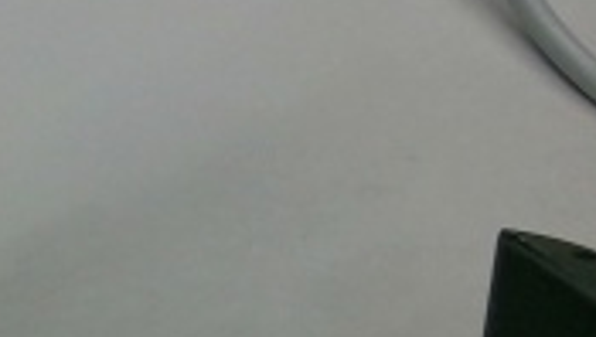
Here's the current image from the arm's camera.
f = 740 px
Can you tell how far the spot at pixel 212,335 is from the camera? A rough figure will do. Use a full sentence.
The depth at the spot at pixel 212,335 is 152 mm.

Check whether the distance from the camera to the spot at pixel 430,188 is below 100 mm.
No

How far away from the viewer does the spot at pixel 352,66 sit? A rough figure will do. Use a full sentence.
The spot at pixel 352,66 sits 202 mm from the camera.

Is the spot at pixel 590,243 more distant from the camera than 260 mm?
No

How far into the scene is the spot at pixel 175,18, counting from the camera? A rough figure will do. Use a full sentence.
The range from the camera to the spot at pixel 175,18 is 210 mm.

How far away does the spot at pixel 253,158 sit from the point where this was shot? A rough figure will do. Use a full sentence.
In camera coordinates, the spot at pixel 253,158 has a depth of 181 mm.

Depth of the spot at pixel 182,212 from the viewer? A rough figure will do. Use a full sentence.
Relative to the camera, the spot at pixel 182,212 sits at a depth of 170 mm.

